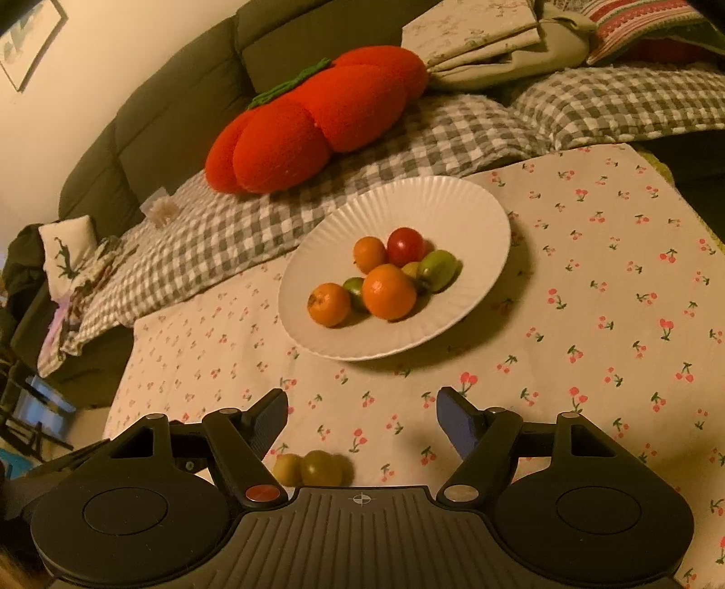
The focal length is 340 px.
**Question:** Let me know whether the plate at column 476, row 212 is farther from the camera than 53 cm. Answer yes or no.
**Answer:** no

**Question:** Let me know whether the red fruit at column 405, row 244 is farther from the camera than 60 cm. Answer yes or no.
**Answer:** no

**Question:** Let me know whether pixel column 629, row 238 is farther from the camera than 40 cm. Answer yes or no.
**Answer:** no

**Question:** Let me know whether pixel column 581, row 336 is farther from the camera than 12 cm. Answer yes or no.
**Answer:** yes

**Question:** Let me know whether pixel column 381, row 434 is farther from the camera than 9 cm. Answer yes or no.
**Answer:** yes

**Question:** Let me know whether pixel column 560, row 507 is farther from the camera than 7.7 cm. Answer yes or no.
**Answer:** no

